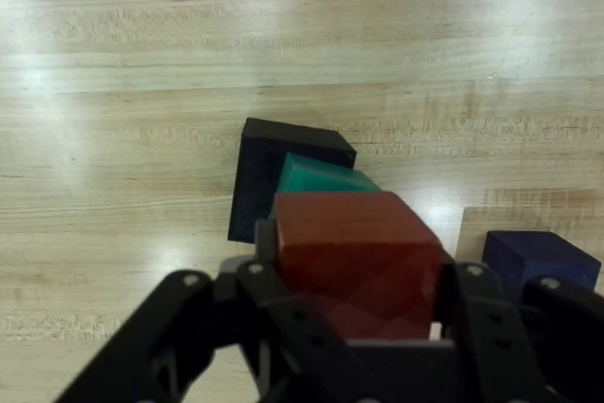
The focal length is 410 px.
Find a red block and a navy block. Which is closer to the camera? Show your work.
Red block: at (358, 263), depth ≈ 12.9 cm
Navy block: at (542, 254), depth ≈ 27.8 cm
Compare the depths: 12.9 < 27.8
Closer: red block
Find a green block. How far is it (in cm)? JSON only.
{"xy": [328, 178], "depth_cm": 19.1}
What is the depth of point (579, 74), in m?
0.276
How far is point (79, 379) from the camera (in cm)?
8.1
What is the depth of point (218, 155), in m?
0.303
